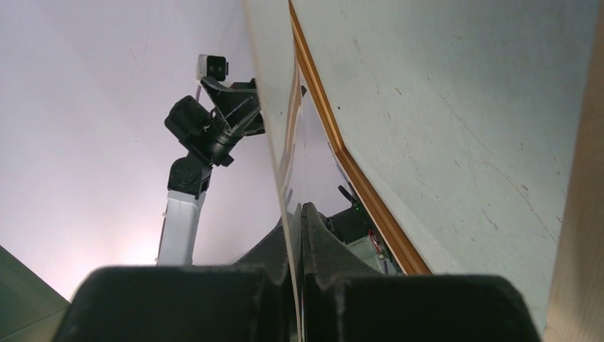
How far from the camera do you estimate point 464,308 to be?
0.031 metres

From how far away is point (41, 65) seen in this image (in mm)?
678

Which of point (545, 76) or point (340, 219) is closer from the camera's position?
point (545, 76)

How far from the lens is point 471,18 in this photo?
0.088 meters

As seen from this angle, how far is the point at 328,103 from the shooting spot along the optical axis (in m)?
0.477

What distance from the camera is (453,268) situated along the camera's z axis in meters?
0.219

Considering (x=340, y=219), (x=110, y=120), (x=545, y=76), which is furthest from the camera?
(x=110, y=120)

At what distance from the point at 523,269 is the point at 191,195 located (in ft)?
1.676

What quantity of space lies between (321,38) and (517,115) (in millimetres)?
254

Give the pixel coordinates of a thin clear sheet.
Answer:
[274,71]

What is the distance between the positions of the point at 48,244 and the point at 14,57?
50.9cm

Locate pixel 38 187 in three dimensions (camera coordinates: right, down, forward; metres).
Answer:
(-0.696, 0.043, 0.793)

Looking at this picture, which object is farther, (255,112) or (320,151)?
(320,151)

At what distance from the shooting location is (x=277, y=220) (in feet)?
3.070

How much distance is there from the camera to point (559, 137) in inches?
3.02

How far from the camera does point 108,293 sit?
0.103 feet

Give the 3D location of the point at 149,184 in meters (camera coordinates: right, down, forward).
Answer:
(-0.422, 0.037, 0.833)

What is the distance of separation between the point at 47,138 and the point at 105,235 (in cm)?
30.3
